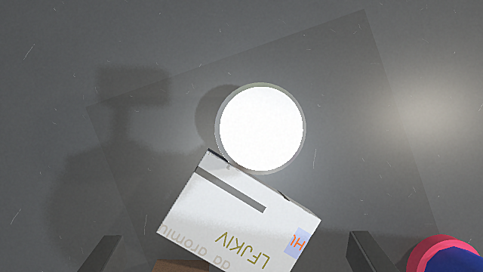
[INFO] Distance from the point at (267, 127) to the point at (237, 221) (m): 0.12 m
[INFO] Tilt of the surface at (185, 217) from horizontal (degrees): 0°
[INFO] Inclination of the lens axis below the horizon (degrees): 85°
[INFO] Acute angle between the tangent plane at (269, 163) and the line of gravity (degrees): 90°
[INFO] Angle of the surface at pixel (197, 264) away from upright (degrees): 0°
